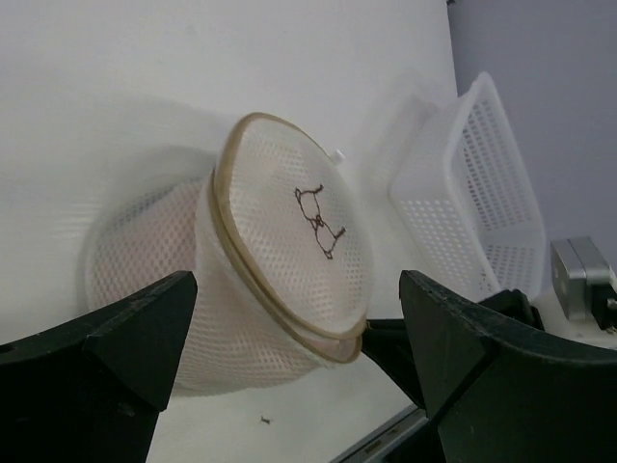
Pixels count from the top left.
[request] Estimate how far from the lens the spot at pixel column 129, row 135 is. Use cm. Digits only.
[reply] 26.8
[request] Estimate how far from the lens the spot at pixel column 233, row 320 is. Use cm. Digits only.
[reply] 21.6
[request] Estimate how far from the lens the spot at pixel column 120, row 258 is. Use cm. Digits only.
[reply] 24.7
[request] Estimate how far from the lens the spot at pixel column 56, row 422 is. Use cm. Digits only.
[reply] 7.0
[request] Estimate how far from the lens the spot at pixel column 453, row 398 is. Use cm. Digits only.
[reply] 9.8
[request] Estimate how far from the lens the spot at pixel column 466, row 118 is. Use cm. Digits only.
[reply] 45.6
